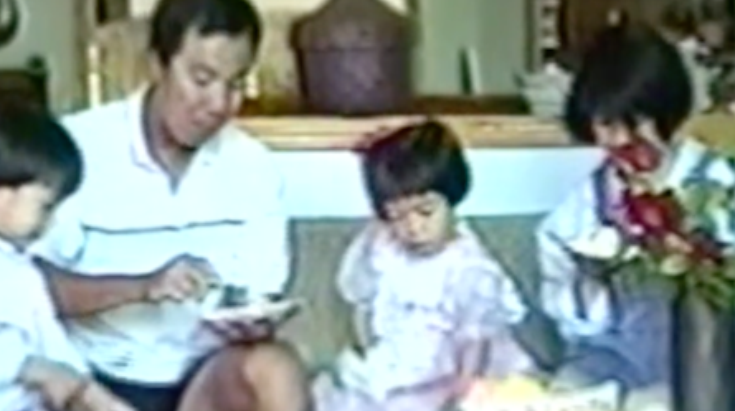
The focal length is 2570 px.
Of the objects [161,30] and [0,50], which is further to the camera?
[0,50]

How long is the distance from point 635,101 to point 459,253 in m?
0.36

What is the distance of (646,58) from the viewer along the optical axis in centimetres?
398

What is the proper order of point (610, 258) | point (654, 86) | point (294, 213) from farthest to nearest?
point (294, 213) > point (654, 86) > point (610, 258)

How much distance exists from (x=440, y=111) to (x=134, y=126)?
1.33 meters

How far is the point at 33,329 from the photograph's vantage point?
3479 millimetres

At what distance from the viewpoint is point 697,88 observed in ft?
17.9

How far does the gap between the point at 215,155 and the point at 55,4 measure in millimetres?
1723

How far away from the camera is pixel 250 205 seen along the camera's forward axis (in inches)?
163

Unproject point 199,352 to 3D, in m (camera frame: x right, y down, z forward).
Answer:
(-0.27, 0.23, 4.04)

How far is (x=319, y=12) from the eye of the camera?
5692 mm

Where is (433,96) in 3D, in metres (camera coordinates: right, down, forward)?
(0.14, -0.23, 5.47)

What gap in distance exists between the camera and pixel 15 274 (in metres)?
3.48

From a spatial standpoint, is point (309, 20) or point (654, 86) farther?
point (309, 20)

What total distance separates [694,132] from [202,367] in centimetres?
131

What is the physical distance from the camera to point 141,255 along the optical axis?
413cm

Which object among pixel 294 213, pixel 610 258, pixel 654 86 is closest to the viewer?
pixel 610 258

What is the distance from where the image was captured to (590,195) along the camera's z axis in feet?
13.7

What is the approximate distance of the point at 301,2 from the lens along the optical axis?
5.76 m

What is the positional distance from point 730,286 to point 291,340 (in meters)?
1.52

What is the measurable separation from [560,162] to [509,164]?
0.10 m

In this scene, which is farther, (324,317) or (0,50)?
(0,50)

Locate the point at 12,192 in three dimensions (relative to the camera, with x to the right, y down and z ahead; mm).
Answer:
(-483, -18, 3497)
